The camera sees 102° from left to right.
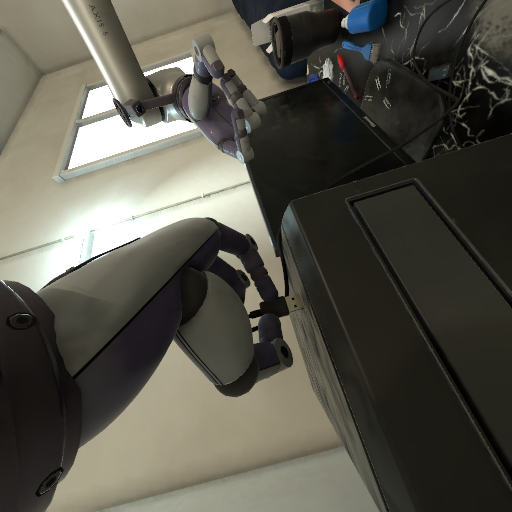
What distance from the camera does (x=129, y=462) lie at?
0.489m

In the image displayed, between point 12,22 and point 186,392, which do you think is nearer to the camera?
point 186,392

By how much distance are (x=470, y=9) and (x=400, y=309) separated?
430 mm

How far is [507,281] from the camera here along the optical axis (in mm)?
96

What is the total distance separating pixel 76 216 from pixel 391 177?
116.9 centimetres

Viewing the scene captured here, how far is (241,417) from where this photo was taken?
49.3cm

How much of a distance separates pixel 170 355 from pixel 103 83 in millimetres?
1893

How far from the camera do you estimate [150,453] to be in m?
0.491

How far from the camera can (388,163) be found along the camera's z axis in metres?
0.360

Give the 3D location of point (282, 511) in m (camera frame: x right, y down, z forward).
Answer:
(0.038, 0.370, 0.299)

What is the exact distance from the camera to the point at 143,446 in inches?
19.64

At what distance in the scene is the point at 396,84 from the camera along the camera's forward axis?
0.389 m

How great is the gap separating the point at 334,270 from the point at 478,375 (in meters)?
0.069

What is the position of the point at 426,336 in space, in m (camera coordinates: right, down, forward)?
(0.076, 0.036, 0.092)

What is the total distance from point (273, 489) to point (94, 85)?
7.333 feet

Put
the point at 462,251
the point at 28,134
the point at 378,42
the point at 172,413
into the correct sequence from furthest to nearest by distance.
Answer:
the point at 28,134, the point at 172,413, the point at 378,42, the point at 462,251

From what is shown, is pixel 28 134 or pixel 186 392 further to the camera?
pixel 28 134

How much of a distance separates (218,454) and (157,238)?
600 mm

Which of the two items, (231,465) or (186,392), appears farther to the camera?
(186,392)

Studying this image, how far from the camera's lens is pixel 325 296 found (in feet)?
0.358

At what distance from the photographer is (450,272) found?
0.101 m

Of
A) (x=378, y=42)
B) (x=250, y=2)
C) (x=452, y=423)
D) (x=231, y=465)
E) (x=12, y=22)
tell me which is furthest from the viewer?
(x=12, y=22)

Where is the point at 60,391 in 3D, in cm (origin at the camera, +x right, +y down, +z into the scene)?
(-3.8, 2.6, 4.0)
